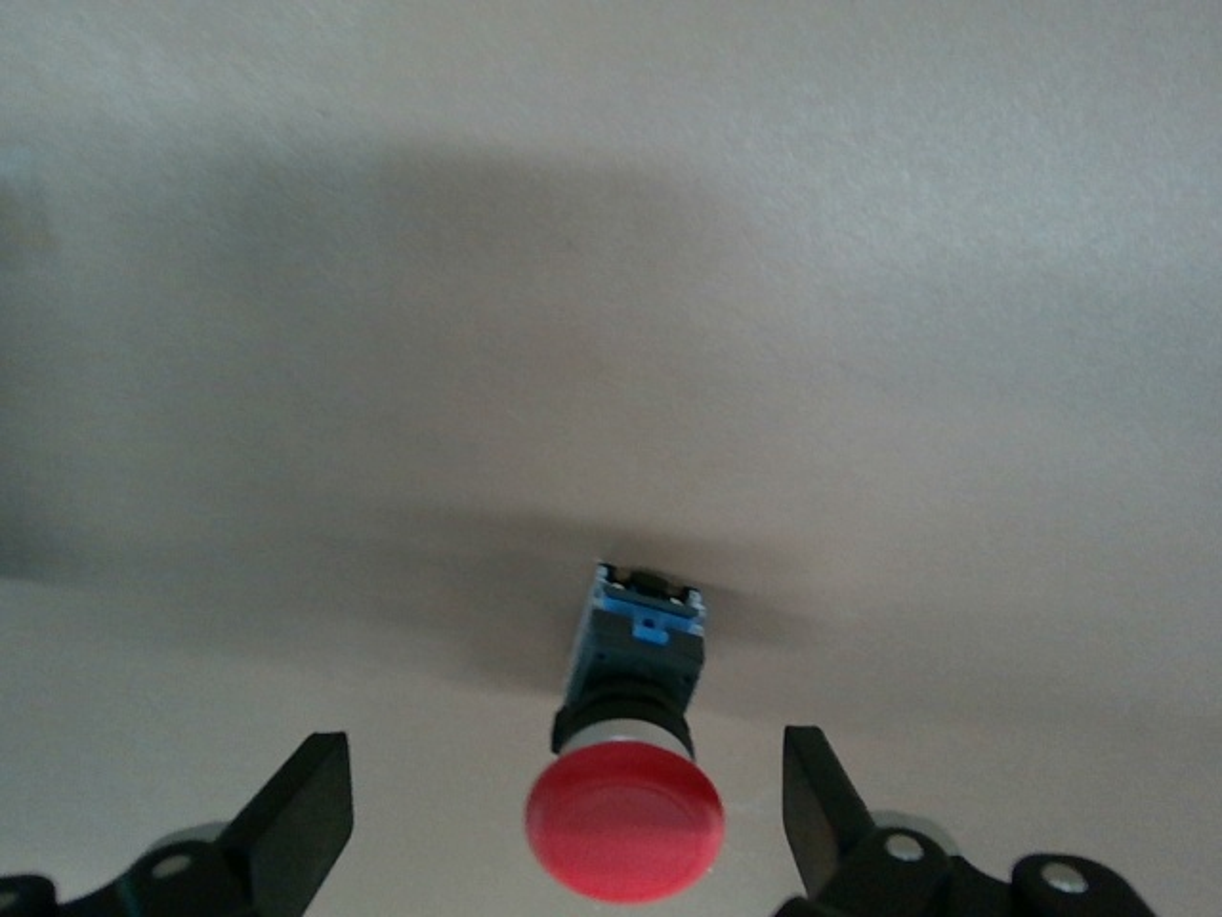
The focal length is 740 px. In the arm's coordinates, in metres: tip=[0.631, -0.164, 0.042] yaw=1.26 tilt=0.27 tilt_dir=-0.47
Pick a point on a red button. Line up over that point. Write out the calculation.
Red button: pixel (625, 820)
Going straight down, the gripper lands at: (570, 746)
Offset right in the image: about 0.013 m
Offset up in the image: about 0.005 m, ignoring height (the point only appears below the landing spot because of the viewpoint)
Image right, in the arm's axes = (cos(yaw), sin(yaw)) = (cos(1.26), sin(1.26)) = (0.306, 0.952)
Image up, in the arm's axes = (-sin(yaw), cos(yaw)) = (-0.952, 0.306)
Move = offset right * image right + offset up * image up = 0.013 * (0.306, 0.952) + 0.005 * (-0.952, 0.306) = (-0.001, 0.014) m
Target = tip + move = (0.631, -0.164) + (-0.001, 0.014) = (0.630, -0.150) m
Distance to move = sqrt((-0.001)^2 + 0.014^2) = 0.014 m
Lined up before the move (within 0.02 m)? 0.014 < 0.02, so yes
